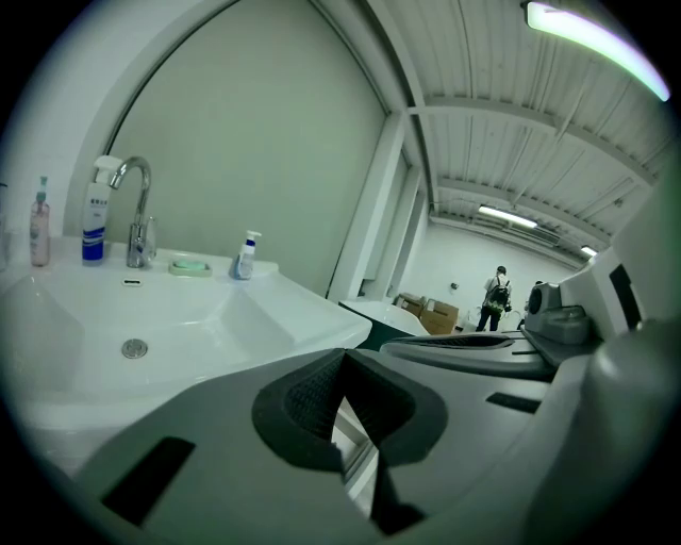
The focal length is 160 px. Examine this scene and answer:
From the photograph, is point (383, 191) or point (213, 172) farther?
point (383, 191)

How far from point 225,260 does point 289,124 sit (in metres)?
0.76

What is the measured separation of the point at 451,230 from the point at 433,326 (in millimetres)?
2588

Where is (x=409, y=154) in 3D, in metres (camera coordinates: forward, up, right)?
(1.877, 1.625, 0.938)

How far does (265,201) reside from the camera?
73.0cm

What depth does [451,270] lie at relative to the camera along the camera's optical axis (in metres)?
3.60

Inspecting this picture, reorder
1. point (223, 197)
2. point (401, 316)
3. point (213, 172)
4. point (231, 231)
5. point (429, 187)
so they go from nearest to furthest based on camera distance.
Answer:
point (213, 172), point (223, 197), point (231, 231), point (401, 316), point (429, 187)

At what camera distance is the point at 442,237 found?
146.07 inches

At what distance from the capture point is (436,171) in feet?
7.22

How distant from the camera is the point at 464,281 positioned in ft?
11.28

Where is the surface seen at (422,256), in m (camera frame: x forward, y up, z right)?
(3.911, 0.376, 2.094)

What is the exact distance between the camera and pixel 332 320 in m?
0.40

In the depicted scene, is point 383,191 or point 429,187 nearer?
point 383,191

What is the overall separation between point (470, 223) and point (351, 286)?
366.1cm

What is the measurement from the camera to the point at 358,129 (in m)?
1.04

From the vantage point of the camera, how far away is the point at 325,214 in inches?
44.05

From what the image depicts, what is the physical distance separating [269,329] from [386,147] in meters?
1.72
